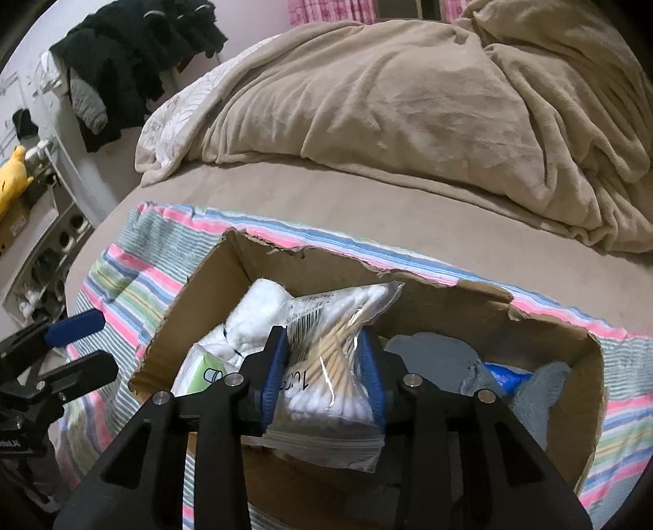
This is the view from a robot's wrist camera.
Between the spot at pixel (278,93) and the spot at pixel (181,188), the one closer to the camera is the spot at pixel (278,93).
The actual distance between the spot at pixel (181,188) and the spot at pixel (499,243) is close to 52.0cm.
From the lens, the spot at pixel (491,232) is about 23.8cm away.
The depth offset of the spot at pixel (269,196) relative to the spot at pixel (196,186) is -6.8cm.
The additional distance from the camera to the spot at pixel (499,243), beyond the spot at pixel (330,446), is 14.2cm.
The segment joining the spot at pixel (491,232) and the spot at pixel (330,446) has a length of 26.8cm.
